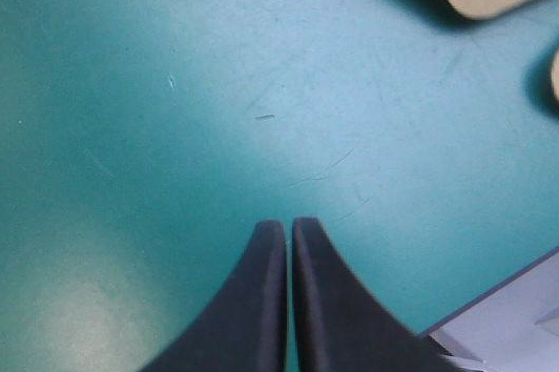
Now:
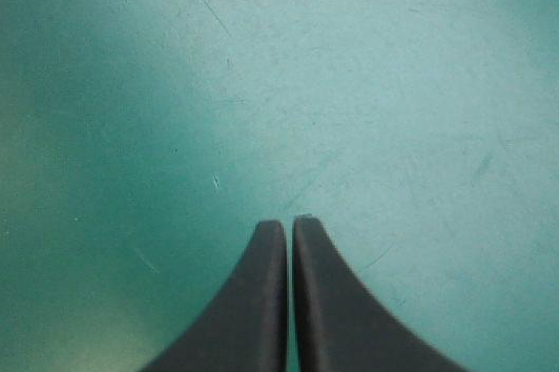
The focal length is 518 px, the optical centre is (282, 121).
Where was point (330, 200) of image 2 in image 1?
[294, 100]
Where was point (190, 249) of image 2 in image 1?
[146, 152]
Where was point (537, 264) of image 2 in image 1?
[501, 161]
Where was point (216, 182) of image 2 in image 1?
[173, 82]
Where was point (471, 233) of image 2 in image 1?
[437, 132]
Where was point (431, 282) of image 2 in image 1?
[395, 180]
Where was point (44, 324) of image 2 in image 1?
out of view
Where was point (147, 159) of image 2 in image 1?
[95, 58]
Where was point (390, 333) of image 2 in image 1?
on the gripper
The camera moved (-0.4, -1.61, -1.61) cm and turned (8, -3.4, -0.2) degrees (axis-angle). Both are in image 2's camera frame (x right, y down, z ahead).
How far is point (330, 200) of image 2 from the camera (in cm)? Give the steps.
Same point in image 1: (294, 100)
Lens distortion: small
With the camera's turn undone = (294, 100) rotated by (-8, 3.4, 0.2) degrees = (325, 173)
Disparity in y = 173 - 200 = -27 px
Pixels from centre = 173 - 121 = 52 px
Depth = (focal length · move down - pixels from centre · move ahead) / disparity = (518 · (-1.61) - 52 · (-1.61)) / (-27) = (-833.98 - (-83.72)) / (-27) = -750.26 / (-27) = 27.8 cm
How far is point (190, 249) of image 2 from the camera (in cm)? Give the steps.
Same point in image 1: (146, 152)
Lens distortion: small
With the camera's turn undone = (146, 152) rotated by (-8, 3.4, 0.2) degrees = (176, 224)
Disparity in y = 224 - 249 = -25 px
Pixels from centre = 224 - 121 = 103 px
Depth = (focal length · move down - pixels from centre · move ahead) / disparity = (518 · (-1.61) - 103 · (-1.61)) / (-25) = (-833.98 - (-165.83)) / (-25) = -668.15 / (-25) = 26.7 cm
